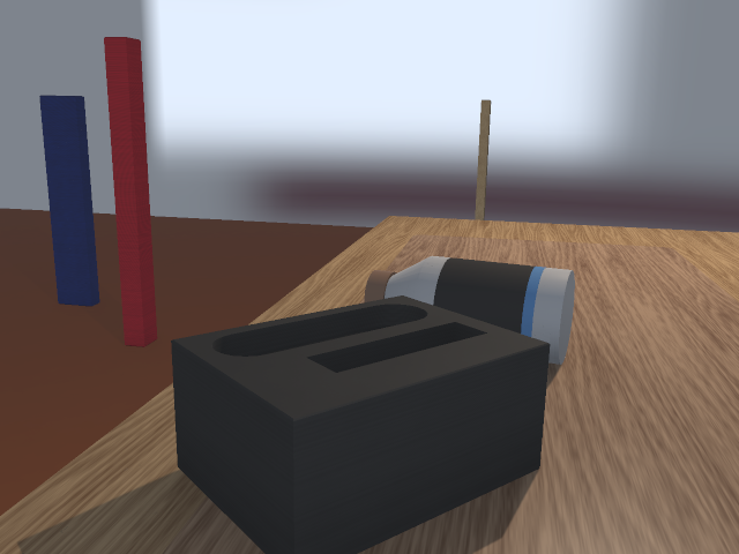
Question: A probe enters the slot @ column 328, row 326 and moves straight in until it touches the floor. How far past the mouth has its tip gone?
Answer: Approximately 1.1 cm

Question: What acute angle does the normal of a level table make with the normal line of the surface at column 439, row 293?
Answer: Approximately 65°

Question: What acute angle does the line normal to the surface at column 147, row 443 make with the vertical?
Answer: Approximately 0°

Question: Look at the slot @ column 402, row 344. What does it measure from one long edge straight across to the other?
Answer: Approximately 1.9 cm

